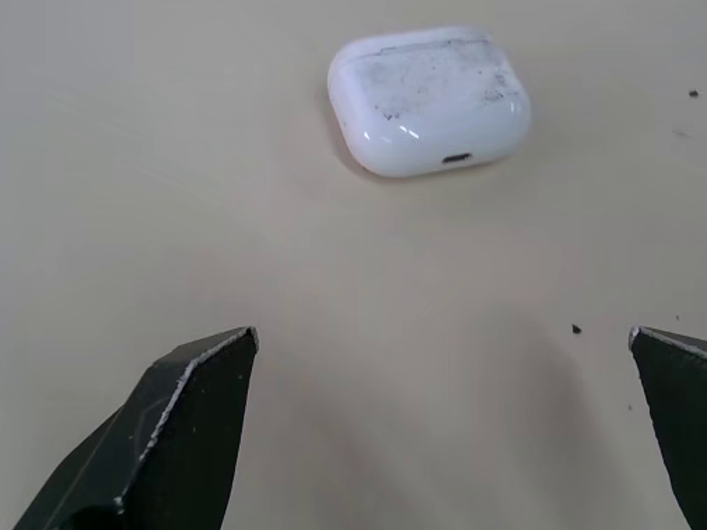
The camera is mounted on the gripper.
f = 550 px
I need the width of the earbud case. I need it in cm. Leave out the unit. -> 4.9
